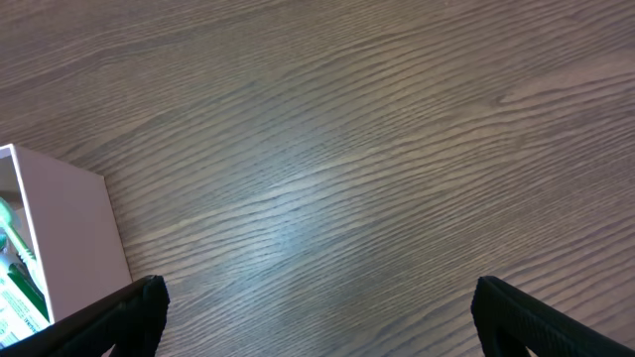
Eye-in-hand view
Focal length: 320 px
Looking through the camera, the surface at [448, 22] is about 15.0 inches away.
From the look of it, the surface at [212, 42] is 14.6 inches from the camera.
The camera sees the surface at [236, 168] at a depth of 13.2 inches.
Looking at the surface at [571, 336] and the surface at [296, 50], what sits nearer the lens is the surface at [571, 336].
The surface at [435, 33] is at a depth of 14.8 inches.
Along the camera's viewing axis, the surface at [457, 325] is 11.9 inches out.
Measured in 3D, the distance from the surface at [212, 42] to the surface at [448, 22] is 11.0 inches.
The surface at [236, 168] lies at a distance from the surface at [457, 325] of about 10.4 inches.
